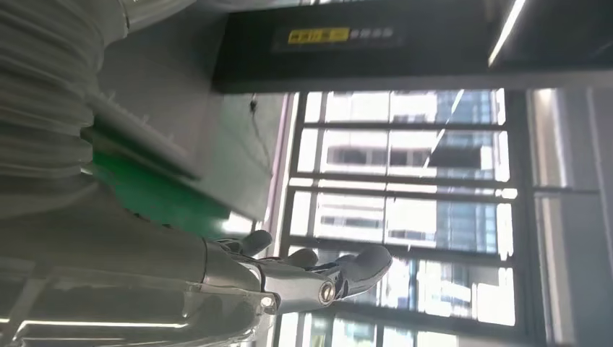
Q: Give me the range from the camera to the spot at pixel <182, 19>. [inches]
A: Approximately 17.0in.
